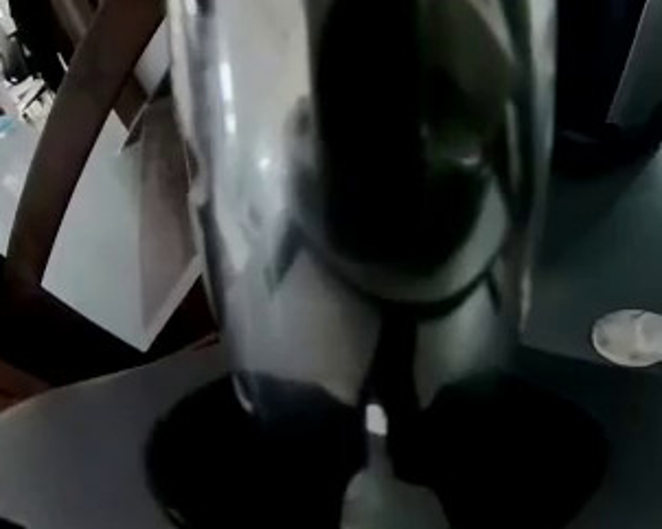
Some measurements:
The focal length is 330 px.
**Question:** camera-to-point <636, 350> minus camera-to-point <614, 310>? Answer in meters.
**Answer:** -0.091 m.

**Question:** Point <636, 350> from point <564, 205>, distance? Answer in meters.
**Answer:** 0.413 m.

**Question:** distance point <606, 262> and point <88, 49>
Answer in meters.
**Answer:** 0.996 m.

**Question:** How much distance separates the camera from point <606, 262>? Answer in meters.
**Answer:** 0.669 m.

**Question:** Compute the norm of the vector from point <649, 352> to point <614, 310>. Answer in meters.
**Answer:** 0.135 m.

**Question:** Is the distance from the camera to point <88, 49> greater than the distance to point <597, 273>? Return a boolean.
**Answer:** False

